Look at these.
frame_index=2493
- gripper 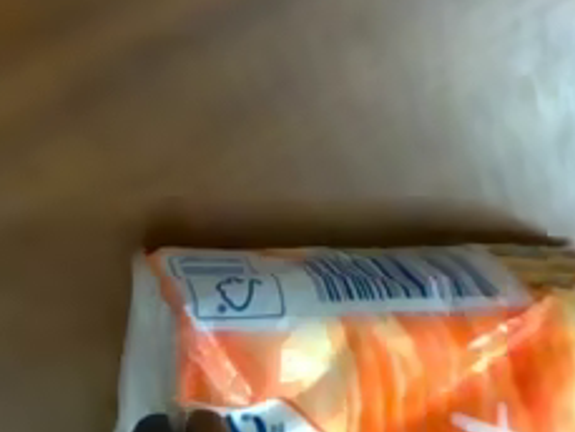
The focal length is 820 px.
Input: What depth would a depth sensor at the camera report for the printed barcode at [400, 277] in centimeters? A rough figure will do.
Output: Approximately 11 cm.
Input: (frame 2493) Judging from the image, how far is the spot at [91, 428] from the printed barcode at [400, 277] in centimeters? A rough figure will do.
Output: About 5 cm.
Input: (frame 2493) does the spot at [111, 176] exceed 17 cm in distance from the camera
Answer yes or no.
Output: No
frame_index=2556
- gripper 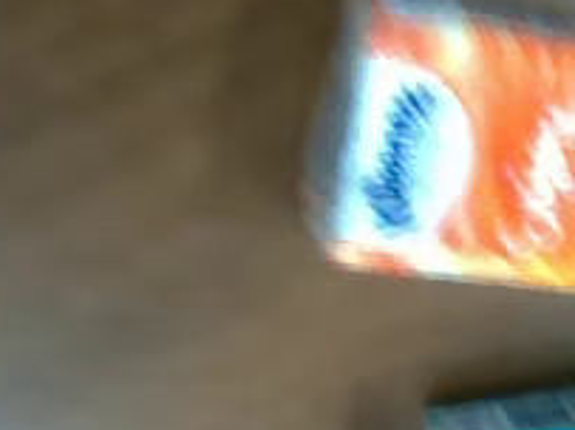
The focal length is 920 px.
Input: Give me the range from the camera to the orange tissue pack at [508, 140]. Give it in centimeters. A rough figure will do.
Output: It's roughly 18 cm from the lens.
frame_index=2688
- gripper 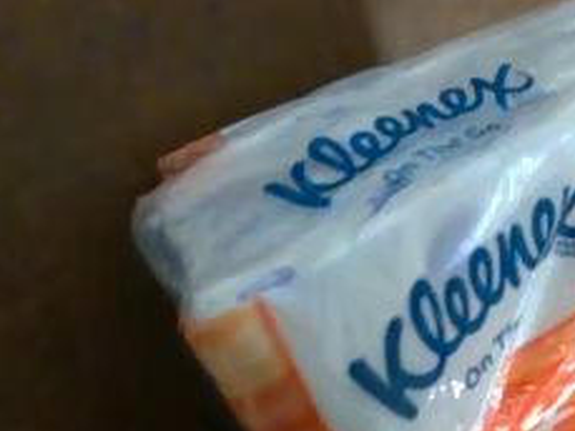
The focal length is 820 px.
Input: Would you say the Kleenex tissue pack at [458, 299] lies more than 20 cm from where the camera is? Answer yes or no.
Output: No
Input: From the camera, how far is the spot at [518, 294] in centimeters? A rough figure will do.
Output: It's 8 cm away.
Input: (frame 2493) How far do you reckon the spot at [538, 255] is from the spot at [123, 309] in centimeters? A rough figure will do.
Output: Best guess: 6 cm.
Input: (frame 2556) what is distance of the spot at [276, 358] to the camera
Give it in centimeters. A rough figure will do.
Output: Roughly 22 cm from the viewpoint.
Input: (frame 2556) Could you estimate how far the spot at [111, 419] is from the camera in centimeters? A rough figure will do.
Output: The spot at [111, 419] sits about 22 cm away.
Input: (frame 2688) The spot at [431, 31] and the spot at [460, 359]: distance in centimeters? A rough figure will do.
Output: 5 cm or so.
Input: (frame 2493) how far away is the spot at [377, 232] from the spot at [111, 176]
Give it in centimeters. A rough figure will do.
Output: Roughly 4 cm.
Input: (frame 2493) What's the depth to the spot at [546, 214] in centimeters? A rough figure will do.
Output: The depth is 13 cm.
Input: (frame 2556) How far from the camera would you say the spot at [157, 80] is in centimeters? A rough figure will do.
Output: The spot at [157, 80] sits about 20 cm away.
